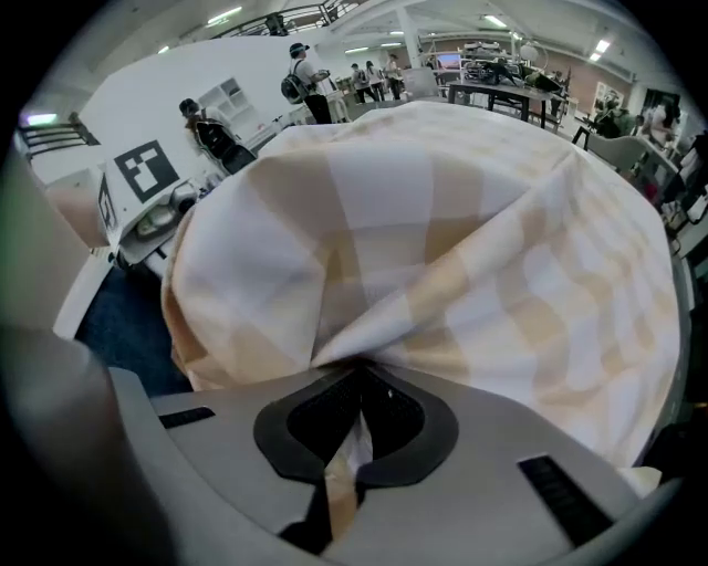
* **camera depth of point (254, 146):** 2071mm.
